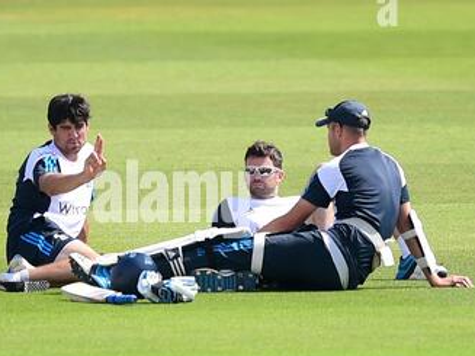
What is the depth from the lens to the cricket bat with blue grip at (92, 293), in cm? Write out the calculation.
Edge pixels: (61, 287), (116, 294)
Physical size across the line of sight ≈ 33.1 cm
Size in the image = √((116 − 61)² + (294 − 287)²) = 55 px
Focal length ≈ 1880 px
Distance from the camera = focal length × physical size ÷ size in the image = 1880 × 33.1 ÷ 55 = 1131.4 cm
